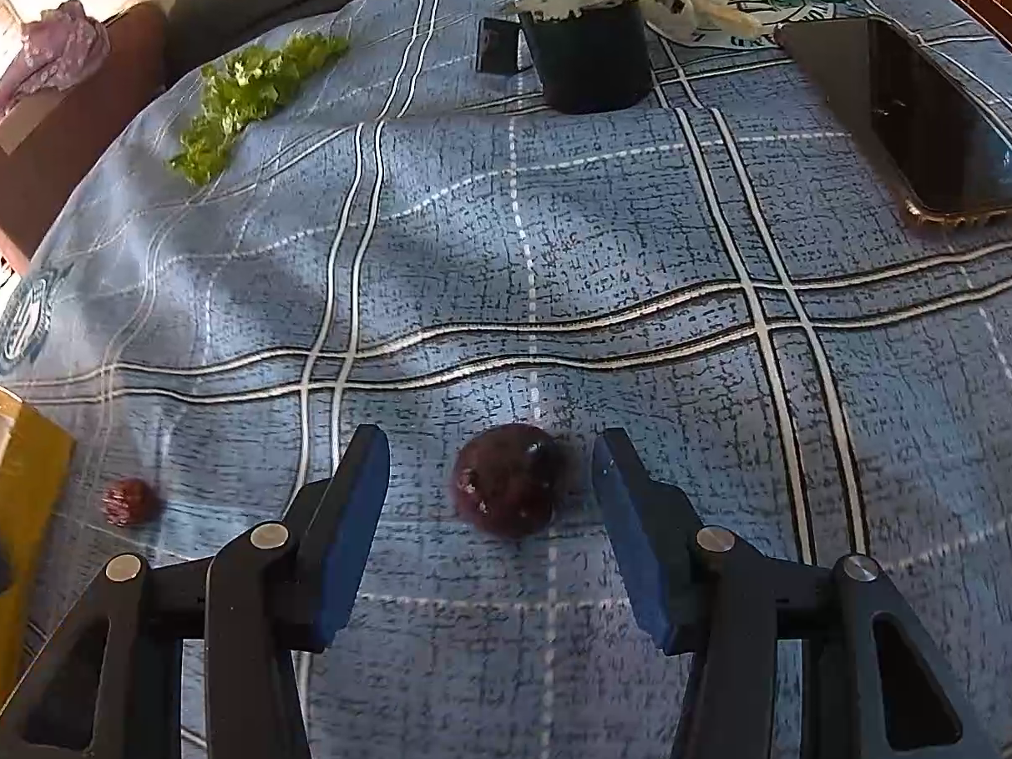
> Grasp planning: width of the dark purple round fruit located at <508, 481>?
2.8 cm
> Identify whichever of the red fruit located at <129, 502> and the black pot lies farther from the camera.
the black pot
